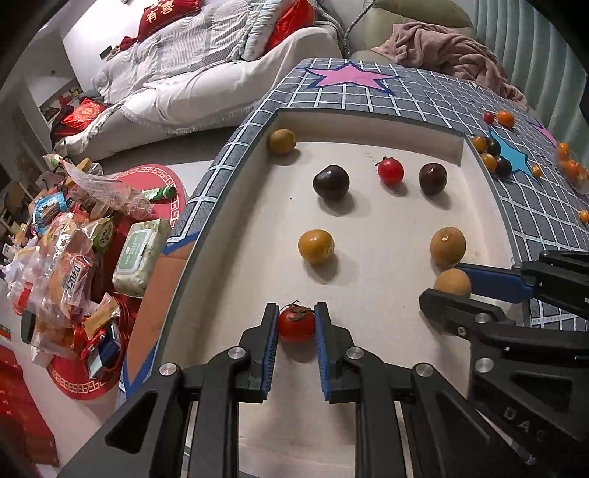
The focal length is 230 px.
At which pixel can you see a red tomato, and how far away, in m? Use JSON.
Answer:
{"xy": [296, 325], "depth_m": 0.110}

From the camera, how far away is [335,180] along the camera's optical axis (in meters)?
0.158

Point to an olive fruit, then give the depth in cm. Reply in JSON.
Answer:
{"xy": [282, 141], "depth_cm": 19.5}

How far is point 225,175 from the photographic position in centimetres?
19.8

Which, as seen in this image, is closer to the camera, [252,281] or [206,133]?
[252,281]

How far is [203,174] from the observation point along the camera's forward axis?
1.093m

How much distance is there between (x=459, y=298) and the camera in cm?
9.1

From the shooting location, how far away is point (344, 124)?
20.7cm

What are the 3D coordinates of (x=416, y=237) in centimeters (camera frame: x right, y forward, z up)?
(8.7, 14.9, 1.0)

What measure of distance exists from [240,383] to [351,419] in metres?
0.073

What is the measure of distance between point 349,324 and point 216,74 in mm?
1205

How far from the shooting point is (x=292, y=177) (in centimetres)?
19.4

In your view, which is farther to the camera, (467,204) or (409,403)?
(467,204)

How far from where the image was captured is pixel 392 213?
162mm

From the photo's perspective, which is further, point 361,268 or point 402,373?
point 361,268

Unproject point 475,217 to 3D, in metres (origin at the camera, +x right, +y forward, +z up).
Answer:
(0.157, 0.153, 0.030)

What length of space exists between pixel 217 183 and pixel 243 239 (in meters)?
0.070

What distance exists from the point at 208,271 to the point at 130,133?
1662 millimetres

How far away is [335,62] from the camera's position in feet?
1.363
